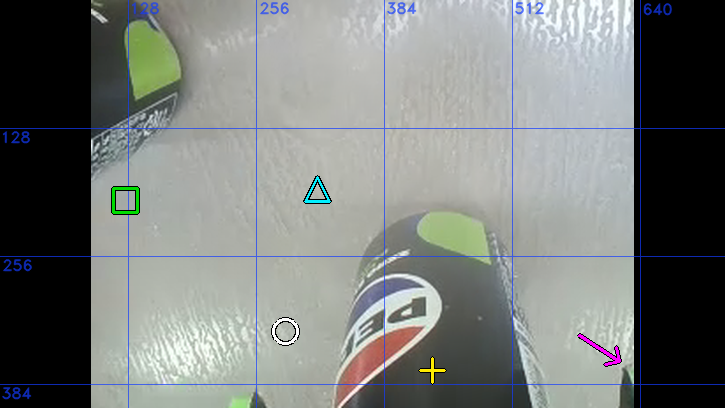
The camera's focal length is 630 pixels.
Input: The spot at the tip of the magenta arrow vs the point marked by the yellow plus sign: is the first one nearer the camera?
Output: no
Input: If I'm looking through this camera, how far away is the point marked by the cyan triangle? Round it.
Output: 21 centimeters
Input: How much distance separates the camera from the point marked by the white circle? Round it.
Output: 23 centimeters
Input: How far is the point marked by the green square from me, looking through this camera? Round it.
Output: 22 centimeters
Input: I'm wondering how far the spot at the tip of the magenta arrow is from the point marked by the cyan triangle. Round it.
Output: 13 centimeters
